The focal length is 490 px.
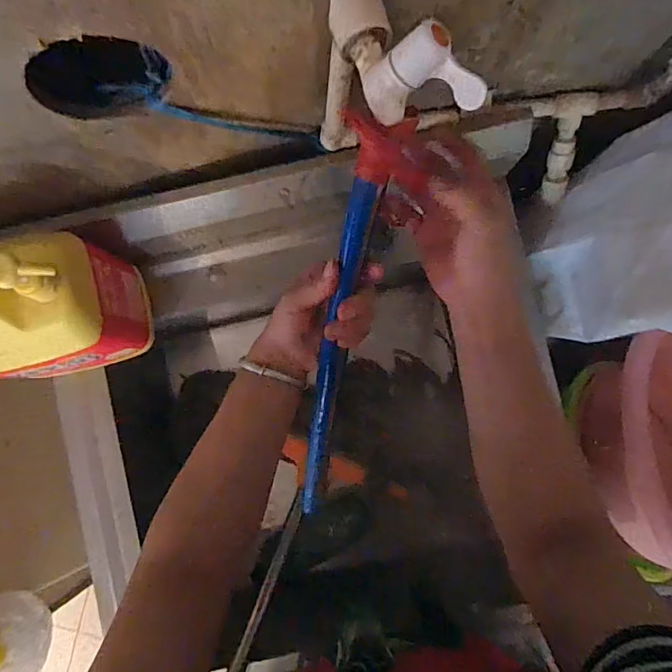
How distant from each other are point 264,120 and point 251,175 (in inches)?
3.36

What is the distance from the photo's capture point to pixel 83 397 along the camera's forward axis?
69.6cm

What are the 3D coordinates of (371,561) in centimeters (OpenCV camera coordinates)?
(6.4, 40.8, 88.4)

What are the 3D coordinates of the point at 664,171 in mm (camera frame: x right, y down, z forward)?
(360, -181, 535)

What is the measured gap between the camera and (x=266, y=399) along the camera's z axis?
0.424 m

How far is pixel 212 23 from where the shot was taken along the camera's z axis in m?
0.351

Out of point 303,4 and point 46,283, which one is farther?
point 46,283

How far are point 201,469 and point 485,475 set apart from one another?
230 mm

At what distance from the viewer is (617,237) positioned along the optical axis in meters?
0.559

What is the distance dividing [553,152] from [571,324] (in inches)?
9.14

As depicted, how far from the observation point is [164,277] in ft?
2.270

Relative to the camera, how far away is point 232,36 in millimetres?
369

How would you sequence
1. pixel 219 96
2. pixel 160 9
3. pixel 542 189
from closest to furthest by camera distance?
pixel 160 9 < pixel 219 96 < pixel 542 189

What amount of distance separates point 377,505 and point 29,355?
632mm

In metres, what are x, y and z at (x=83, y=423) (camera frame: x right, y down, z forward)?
(-0.361, 0.125, 0.696)

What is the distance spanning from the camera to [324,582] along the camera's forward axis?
2.885ft

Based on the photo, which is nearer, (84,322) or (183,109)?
(183,109)

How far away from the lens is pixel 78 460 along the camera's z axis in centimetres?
69.0

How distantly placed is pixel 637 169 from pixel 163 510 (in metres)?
0.615

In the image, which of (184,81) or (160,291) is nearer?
(184,81)

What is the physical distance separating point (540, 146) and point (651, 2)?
20.0 centimetres

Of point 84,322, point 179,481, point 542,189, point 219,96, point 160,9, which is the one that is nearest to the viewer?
point 160,9

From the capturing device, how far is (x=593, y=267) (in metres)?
0.605
